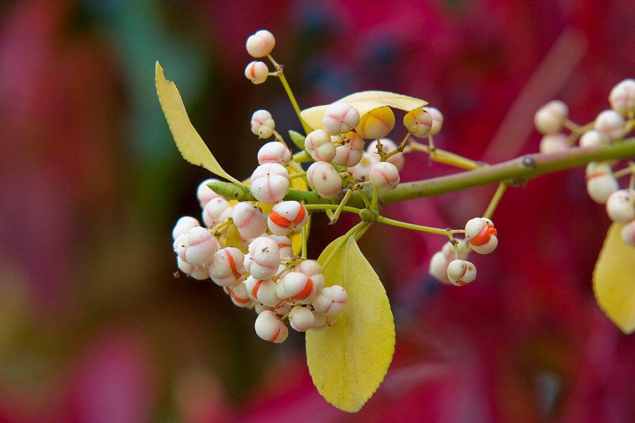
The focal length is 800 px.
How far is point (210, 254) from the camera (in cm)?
15.2
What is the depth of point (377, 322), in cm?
15.7
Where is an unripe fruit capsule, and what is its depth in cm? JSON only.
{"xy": [270, 183], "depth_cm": 14.6}
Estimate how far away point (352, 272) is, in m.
0.161
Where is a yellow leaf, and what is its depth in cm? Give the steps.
Position in the image: (353, 333)
Edges: (348, 410), (353, 236)
Apparent span = √((353 - 348)² + (410 - 236)²) = 174 px
Real span ≈ 3.5 cm
Distance from the camera = focal length · real span / apparent span = 800 · 3.5 / 174 = 16.1 cm
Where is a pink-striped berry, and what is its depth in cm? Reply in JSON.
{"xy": [262, 258], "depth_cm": 14.6}
